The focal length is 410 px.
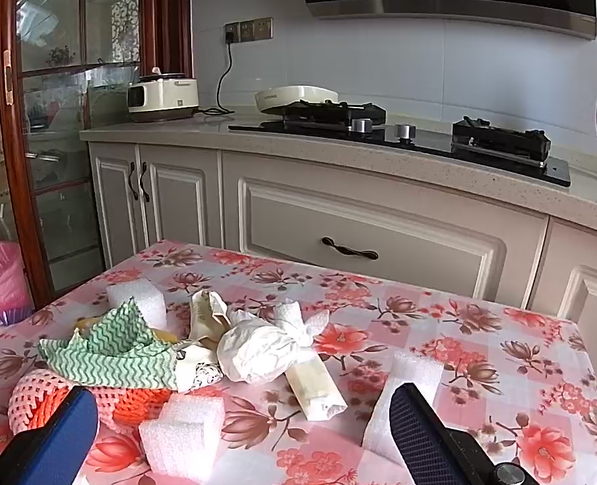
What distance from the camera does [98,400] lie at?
1.020 ft

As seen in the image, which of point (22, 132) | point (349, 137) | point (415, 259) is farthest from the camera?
point (22, 132)

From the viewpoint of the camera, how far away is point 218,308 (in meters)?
0.468

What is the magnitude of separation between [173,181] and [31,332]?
2.317 feet

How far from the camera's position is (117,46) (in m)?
1.543

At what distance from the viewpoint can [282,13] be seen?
4.489 ft

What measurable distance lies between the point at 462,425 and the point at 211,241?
2.780ft

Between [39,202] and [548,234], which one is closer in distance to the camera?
[548,234]

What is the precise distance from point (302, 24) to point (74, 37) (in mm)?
936

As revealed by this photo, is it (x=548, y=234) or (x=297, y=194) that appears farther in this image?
(x=297, y=194)

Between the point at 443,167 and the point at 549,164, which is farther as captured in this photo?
the point at 549,164

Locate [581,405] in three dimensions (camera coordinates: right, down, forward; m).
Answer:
(0.353, 0.182, 0.378)

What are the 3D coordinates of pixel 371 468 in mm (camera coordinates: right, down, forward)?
(70, 195, 314)

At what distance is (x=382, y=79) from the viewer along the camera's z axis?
124.2 cm

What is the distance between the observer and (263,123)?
1064mm

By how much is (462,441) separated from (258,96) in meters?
1.233

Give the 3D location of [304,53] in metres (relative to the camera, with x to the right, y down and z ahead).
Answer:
(0.038, -0.692, 1.376)

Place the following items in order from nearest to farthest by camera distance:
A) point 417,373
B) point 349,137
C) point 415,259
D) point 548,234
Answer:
point 417,373 → point 548,234 → point 415,259 → point 349,137

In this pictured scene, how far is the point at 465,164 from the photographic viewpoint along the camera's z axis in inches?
24.45

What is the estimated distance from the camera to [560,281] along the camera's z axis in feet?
1.858

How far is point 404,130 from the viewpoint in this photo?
0.765m

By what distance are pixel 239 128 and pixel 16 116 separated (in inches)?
37.72

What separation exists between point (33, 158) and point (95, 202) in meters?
0.351
